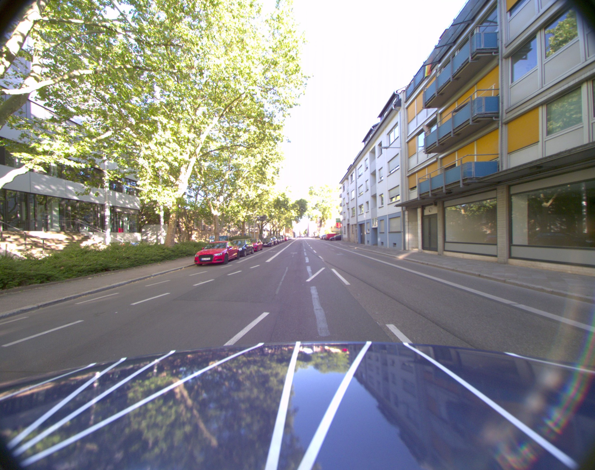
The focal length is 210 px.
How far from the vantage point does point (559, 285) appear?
6.04 metres

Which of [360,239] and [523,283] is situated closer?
[523,283]

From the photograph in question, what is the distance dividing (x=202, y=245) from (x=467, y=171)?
19.9 metres

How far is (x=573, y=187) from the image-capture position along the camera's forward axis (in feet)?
22.1

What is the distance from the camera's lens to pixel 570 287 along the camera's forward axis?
5823 millimetres

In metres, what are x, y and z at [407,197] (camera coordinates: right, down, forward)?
(8.87, -3.21, 16.96)

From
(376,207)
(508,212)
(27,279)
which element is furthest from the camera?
(376,207)

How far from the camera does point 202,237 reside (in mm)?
50659

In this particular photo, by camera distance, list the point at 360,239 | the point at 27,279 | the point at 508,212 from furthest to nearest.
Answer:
1. the point at 360,239
2. the point at 508,212
3. the point at 27,279

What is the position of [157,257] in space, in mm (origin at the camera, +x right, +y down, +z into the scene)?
(-8654, 1209, 12844)

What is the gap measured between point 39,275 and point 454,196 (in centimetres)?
1850

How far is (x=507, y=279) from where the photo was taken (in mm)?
7061

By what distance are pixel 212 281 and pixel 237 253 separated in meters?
6.62

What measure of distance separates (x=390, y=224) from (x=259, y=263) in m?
14.0

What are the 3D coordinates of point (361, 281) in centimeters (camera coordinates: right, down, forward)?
(224, 158, 749)

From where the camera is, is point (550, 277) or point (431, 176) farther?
point (431, 176)

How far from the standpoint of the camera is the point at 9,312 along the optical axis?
16.9 ft

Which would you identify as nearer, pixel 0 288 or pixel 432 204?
pixel 0 288

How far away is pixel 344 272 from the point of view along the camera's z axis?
9272 mm

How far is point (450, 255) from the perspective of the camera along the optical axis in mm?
12331

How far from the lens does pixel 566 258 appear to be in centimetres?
692

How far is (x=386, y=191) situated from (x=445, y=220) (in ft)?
30.0

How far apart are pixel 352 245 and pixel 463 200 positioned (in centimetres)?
1974
